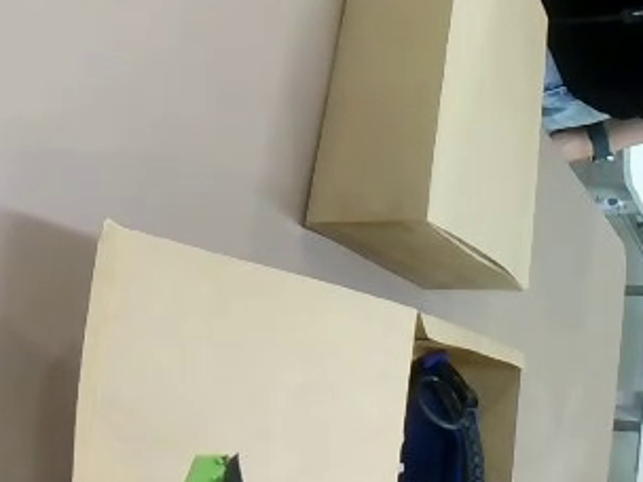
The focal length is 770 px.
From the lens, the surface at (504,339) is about 74.4 cm away.
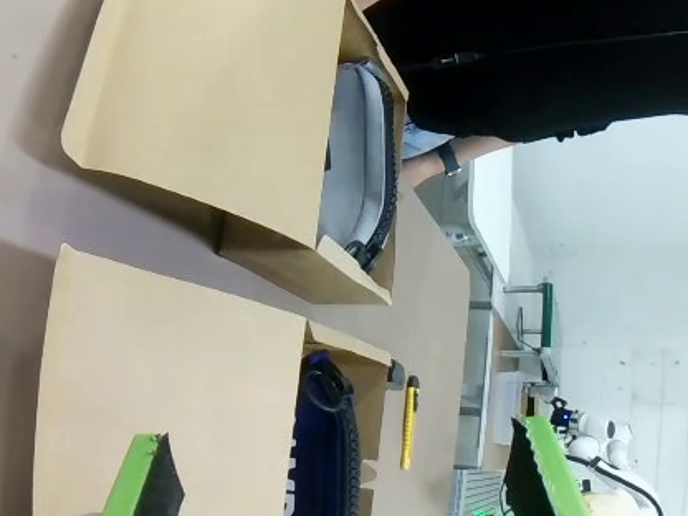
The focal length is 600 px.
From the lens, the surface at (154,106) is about 35.4 cm away.
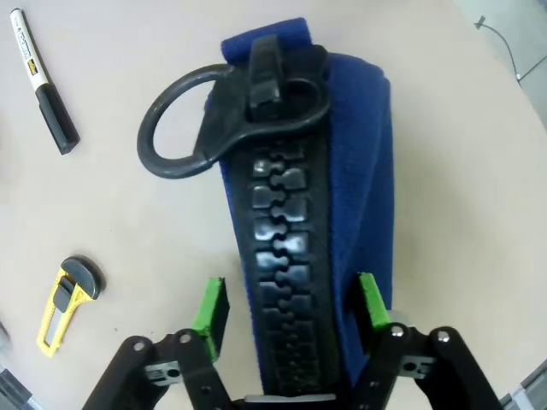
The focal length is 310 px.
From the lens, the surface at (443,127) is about 14.7 cm away.
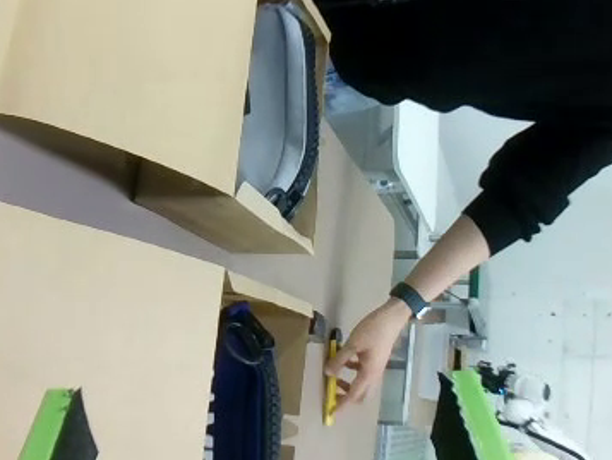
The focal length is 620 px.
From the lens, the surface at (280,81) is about 56.7 cm away.
